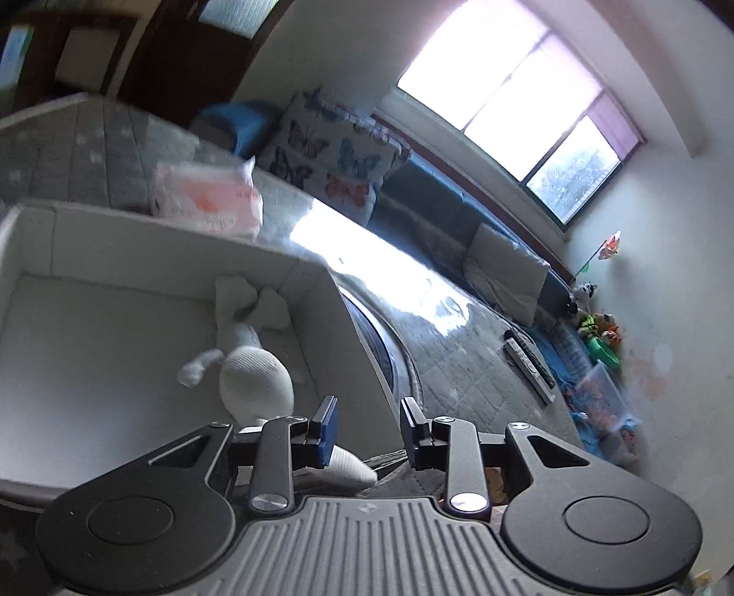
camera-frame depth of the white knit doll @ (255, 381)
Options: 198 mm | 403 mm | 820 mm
198 mm
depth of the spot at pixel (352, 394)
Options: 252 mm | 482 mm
252 mm
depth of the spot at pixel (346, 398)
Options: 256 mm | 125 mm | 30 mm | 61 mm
256 mm
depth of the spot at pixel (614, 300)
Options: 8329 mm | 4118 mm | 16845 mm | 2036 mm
2036 mm
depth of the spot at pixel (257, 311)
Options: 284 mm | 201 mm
284 mm
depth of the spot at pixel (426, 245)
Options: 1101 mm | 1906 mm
1906 mm
